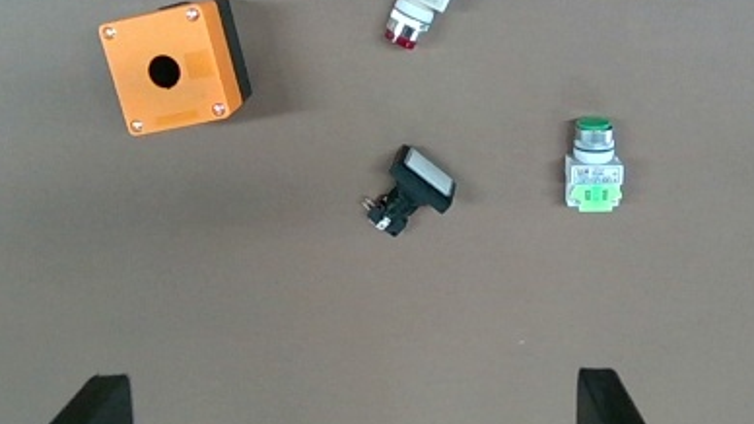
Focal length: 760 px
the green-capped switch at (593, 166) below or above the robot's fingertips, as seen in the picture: above
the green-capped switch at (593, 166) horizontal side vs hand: right
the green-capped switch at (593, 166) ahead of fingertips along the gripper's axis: 37.0 centimeters
